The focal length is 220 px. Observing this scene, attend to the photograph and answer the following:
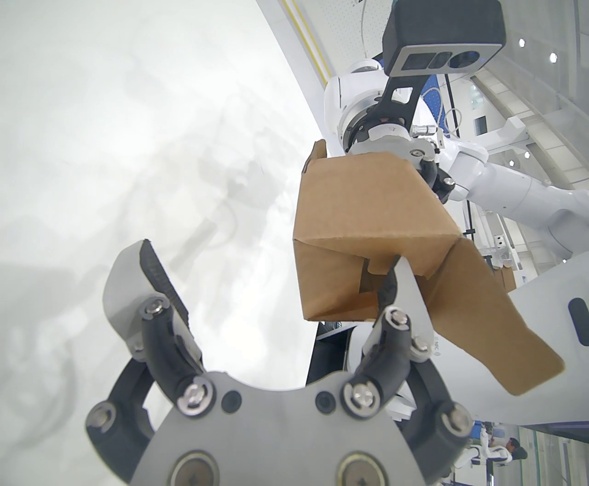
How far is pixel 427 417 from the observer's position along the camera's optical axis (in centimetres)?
6.3

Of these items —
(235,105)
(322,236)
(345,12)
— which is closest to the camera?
(322,236)

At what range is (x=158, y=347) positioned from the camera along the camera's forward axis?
0.07 meters

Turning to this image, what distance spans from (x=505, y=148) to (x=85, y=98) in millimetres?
6146

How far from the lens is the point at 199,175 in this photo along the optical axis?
27.9cm

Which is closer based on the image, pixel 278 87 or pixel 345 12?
pixel 278 87

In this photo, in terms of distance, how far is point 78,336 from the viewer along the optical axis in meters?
0.16

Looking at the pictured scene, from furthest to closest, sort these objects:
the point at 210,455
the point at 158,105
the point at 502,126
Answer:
the point at 502,126, the point at 158,105, the point at 210,455

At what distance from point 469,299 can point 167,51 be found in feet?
1.31

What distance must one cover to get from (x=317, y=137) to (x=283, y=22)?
228.3cm

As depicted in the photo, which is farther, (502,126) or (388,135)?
(502,126)

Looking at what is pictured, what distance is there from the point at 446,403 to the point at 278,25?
274.0 centimetres

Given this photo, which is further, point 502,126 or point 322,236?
point 502,126

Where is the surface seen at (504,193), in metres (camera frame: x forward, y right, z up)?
(0.407, 0.441, 0.105)

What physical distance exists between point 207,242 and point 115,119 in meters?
0.16

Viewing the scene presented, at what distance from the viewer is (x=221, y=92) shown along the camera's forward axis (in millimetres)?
334

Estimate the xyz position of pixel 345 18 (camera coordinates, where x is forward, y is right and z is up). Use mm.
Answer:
(2039, 639, 2278)

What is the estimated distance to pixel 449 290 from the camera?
0.368 ft

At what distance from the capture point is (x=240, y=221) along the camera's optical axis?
1.069ft

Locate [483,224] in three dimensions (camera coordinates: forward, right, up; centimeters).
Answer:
(346.1, 333.7, 37.4)

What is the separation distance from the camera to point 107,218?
0.19 meters

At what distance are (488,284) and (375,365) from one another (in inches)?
2.56

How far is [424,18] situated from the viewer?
11.2 cm
